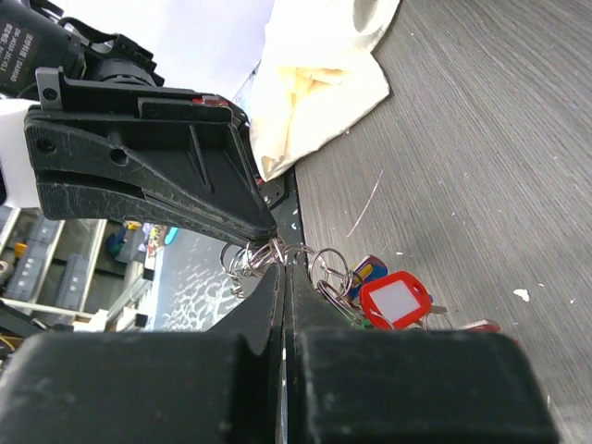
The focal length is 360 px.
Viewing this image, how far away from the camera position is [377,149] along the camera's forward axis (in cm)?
39.5

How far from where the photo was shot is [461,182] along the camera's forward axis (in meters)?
0.301

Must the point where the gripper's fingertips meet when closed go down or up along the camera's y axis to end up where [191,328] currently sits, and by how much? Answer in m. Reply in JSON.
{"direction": "down", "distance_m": 0.154}

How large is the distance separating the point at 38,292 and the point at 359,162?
3723 mm

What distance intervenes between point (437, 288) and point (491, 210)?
72 mm

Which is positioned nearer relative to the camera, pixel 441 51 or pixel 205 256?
pixel 441 51

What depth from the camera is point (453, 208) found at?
0.299 metres

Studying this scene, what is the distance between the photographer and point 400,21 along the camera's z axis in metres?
0.439

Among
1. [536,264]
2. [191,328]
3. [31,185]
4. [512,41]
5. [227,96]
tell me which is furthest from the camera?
[227,96]

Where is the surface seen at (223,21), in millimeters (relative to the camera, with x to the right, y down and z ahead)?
(-128, -388, 684)

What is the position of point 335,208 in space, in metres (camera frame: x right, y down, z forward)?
(0.051, -0.020, 0.419)

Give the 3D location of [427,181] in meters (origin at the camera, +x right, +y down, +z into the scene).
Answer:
(0.124, -0.040, 0.329)

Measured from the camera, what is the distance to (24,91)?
21.7cm

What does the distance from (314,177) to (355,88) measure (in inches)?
4.82

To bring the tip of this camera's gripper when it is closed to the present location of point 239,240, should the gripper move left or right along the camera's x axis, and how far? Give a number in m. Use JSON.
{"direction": "left", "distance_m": 0.022}

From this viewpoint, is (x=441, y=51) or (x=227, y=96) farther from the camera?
(x=227, y=96)

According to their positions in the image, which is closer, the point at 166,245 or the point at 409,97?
the point at 409,97

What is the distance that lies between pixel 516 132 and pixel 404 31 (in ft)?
0.723

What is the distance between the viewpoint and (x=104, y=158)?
0.170 metres

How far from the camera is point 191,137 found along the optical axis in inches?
7.64

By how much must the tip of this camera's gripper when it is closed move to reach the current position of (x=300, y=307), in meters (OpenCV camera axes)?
(0.005, 0.003, -0.055)

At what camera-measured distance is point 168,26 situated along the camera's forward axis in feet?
2.225

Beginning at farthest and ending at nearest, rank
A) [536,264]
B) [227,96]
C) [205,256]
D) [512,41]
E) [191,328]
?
[227,96], [205,256], [191,328], [512,41], [536,264]

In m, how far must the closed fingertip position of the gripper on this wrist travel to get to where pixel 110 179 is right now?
0.102

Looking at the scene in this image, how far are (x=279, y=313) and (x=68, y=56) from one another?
0.231 metres

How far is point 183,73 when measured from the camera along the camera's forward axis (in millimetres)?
761

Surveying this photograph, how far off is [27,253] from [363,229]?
3.856m
